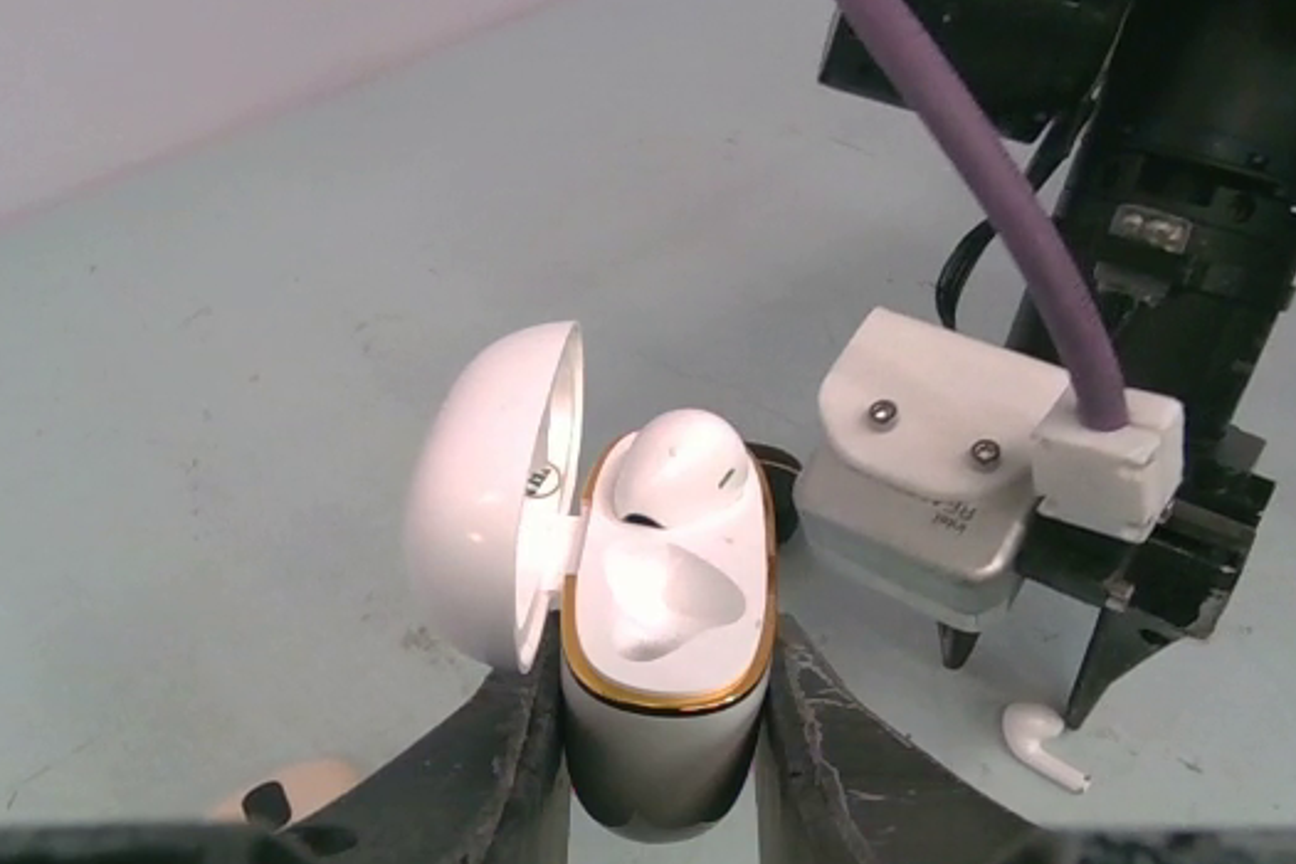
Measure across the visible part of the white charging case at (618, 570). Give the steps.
Actual size ≈ 4.9 cm
Edge pixels: (456, 379), (755, 732)
Size in the image = √((755 − 456)² + (732 − 379)²) = 463 px
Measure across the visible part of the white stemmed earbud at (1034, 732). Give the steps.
Actual size ≈ 2.7 cm
Edge pixels: (1021, 703), (1059, 786)
Size in the image = √((1059 − 1021)² + (786 − 703)²) = 91 px
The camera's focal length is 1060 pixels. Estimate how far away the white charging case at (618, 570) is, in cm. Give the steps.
Distance from the camera = focal length × actual size / size in the image = 1060 × 4.9 / 463 = 11.2 cm
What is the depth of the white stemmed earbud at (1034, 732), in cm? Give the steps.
Distance from the camera = focal length × actual size / size in the image = 1060 × 2.7 / 91 = 31.5 cm
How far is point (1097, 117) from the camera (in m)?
0.24
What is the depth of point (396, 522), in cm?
41.5
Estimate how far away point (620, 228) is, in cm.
54.9
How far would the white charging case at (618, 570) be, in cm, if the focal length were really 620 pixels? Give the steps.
Distance from the camera = focal length × actual size / size in the image = 620 × 4.9 / 463 = 6.6 cm
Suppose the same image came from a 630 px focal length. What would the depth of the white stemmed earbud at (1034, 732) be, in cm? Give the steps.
Distance from the camera = focal length × actual size / size in the image = 630 × 2.7 / 91 = 18.7 cm
